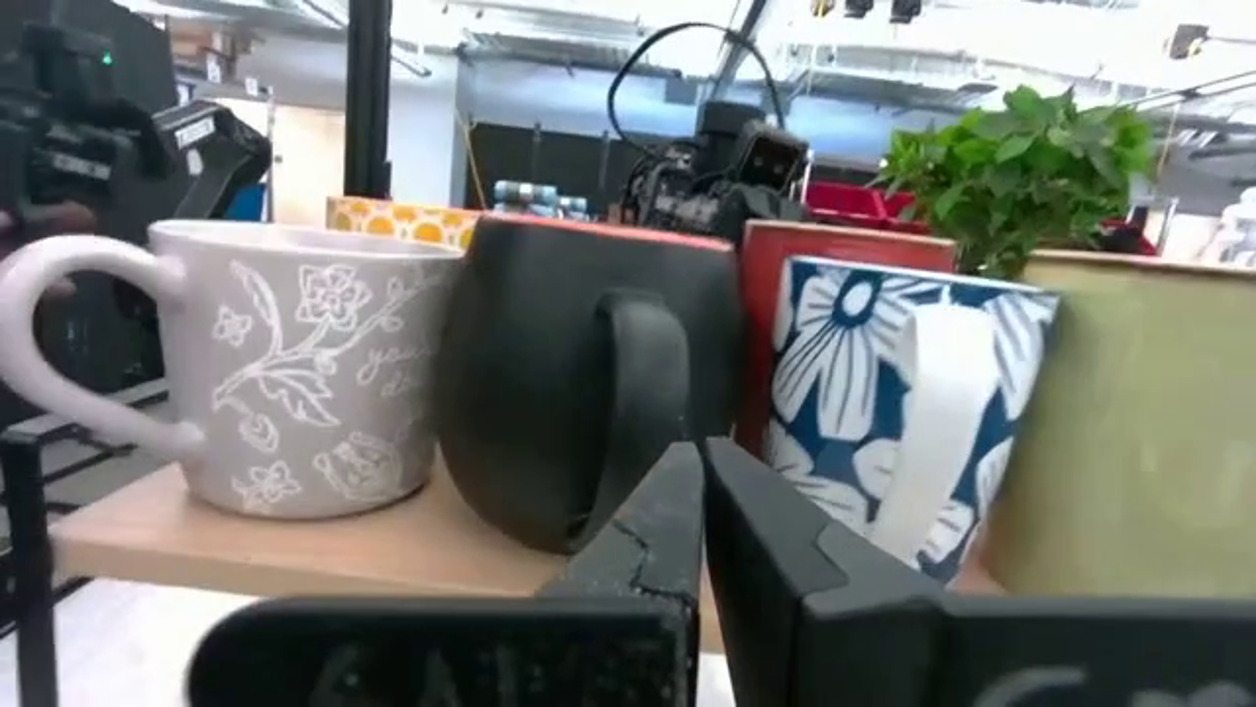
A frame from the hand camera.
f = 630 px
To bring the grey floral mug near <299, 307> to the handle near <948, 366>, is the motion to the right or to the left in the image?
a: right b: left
a
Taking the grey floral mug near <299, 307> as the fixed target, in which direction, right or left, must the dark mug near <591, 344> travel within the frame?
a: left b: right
a
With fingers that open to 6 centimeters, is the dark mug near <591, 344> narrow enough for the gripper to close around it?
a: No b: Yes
a
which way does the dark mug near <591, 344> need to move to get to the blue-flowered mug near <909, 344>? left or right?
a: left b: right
b
